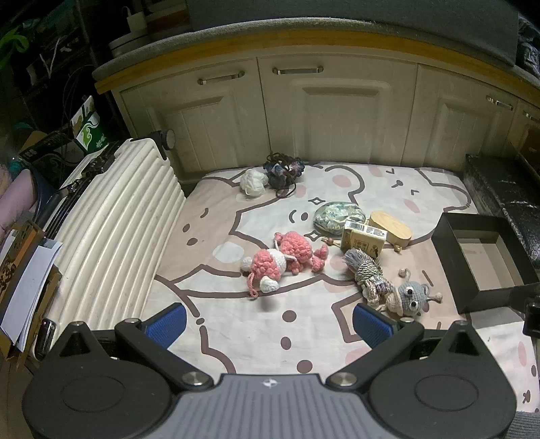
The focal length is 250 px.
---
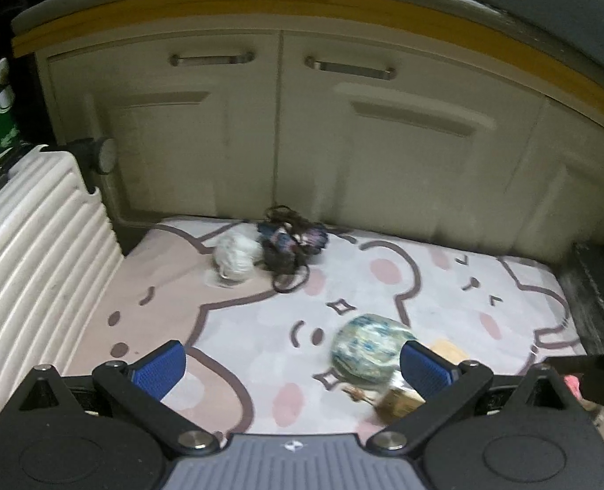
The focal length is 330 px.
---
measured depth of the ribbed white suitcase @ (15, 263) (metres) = 0.231
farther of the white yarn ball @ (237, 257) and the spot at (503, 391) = white yarn ball @ (237, 257)
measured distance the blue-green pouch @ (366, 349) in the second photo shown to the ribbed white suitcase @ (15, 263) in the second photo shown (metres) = 0.373
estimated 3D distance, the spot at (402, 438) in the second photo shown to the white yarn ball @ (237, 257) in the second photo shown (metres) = 0.365
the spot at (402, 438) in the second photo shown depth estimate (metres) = 0.059
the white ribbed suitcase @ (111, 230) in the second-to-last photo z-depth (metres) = 0.356
